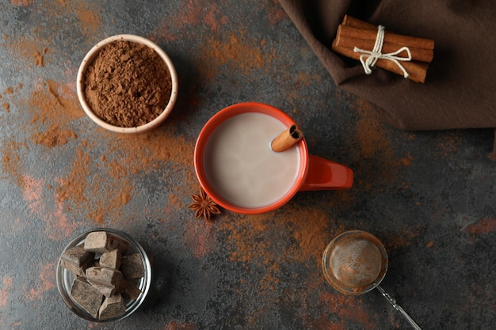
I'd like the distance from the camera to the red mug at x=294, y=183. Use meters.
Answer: approx. 0.553 m
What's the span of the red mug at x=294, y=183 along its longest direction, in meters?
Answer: approx. 0.129 m
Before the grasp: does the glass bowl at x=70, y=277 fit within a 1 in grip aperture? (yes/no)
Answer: no
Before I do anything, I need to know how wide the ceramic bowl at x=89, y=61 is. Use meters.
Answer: approx. 0.084 m
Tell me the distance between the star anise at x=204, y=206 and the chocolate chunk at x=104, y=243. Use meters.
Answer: approx. 0.089 m
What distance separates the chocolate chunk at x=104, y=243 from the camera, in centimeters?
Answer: approx. 54.2 cm
